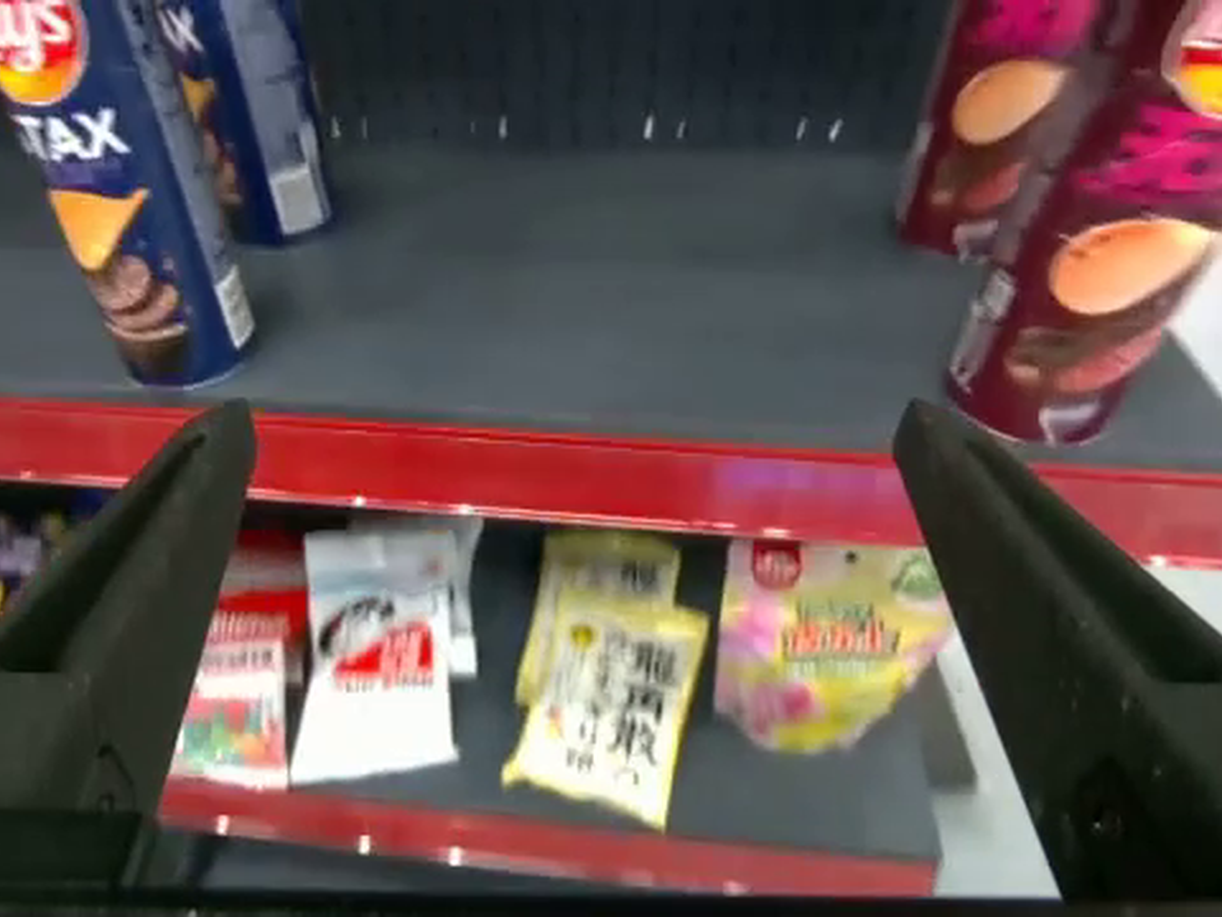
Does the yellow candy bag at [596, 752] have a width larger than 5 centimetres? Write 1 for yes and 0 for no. 1
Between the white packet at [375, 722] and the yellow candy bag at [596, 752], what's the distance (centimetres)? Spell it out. nineteen centimetres
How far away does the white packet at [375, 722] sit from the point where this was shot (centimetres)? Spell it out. seventy-one centimetres
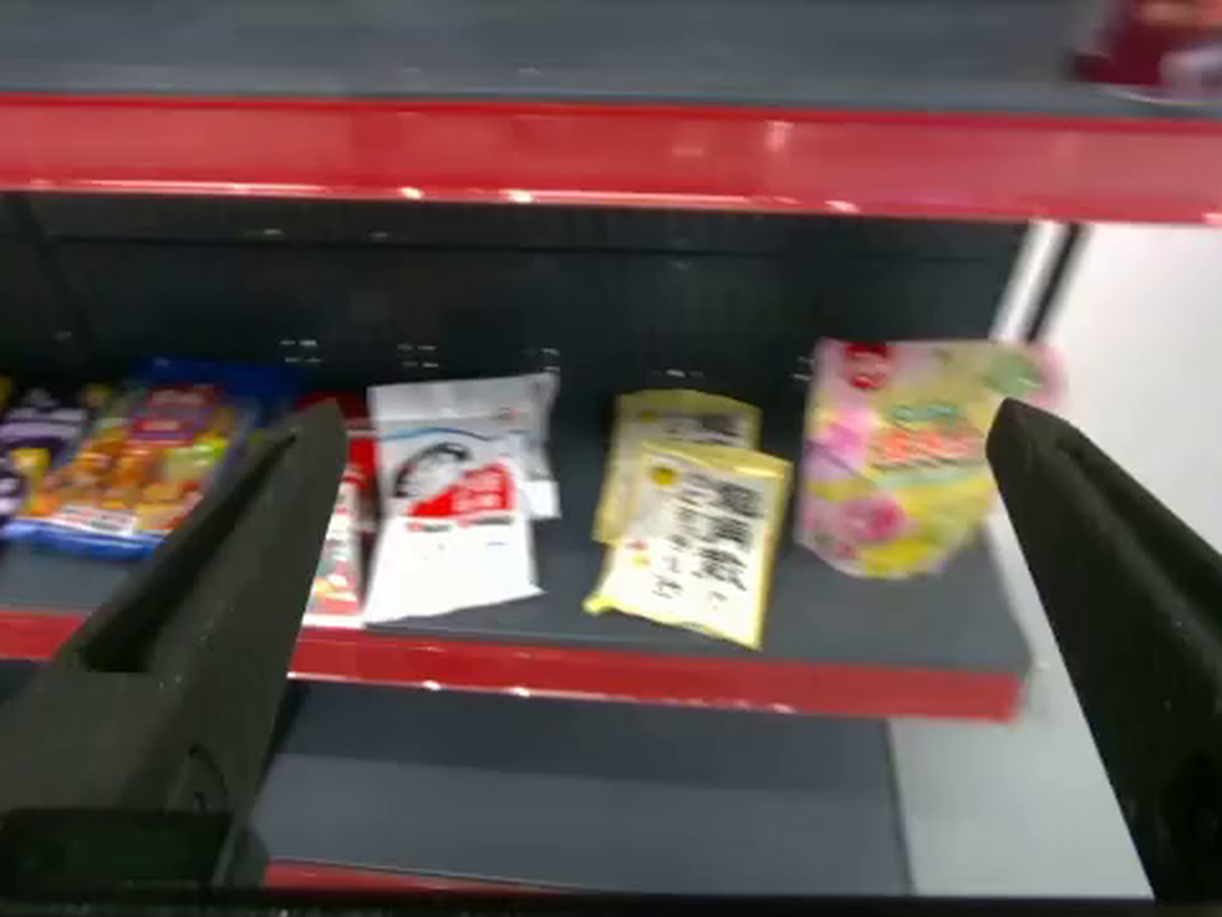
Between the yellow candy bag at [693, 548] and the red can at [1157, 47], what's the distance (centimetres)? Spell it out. forty-five centimetres
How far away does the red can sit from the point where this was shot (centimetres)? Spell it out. thirty-three centimetres
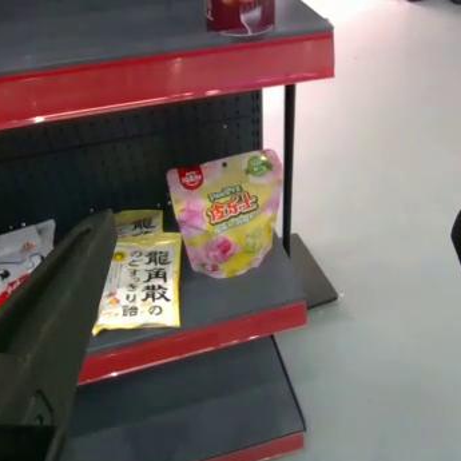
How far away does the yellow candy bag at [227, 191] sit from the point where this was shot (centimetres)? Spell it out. sixty-six centimetres
